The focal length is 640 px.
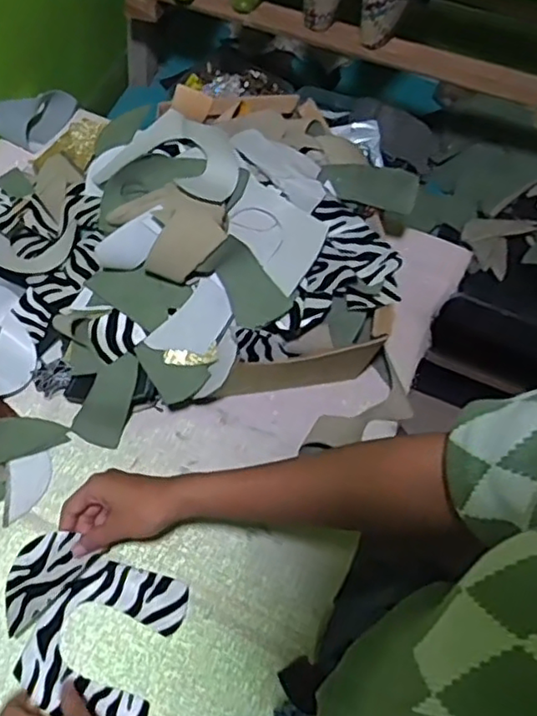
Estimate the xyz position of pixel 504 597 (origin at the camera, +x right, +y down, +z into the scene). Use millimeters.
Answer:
(88, 95, 301)

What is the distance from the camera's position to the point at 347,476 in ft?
1.61

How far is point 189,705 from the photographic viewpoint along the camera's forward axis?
602mm

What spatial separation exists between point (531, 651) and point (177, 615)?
1.371 feet

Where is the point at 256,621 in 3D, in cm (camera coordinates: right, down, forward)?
(-2.4, 24.6, 64.5)

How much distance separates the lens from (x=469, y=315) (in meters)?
1.01

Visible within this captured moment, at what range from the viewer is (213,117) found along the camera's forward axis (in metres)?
0.76

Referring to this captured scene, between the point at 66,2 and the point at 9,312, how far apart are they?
54.2 centimetres

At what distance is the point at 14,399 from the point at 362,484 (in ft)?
1.29

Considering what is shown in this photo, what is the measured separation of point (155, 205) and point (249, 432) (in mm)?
263

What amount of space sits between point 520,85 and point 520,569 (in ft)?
2.34

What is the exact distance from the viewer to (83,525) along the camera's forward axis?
1.974 feet

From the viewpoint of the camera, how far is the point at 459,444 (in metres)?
0.43

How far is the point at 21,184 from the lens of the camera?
780 mm

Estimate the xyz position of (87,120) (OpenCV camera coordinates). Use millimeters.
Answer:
(-258, -334, 831)

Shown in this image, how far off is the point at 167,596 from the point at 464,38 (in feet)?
3.11

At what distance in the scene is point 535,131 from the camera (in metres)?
1.09

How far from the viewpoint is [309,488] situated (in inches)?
19.68
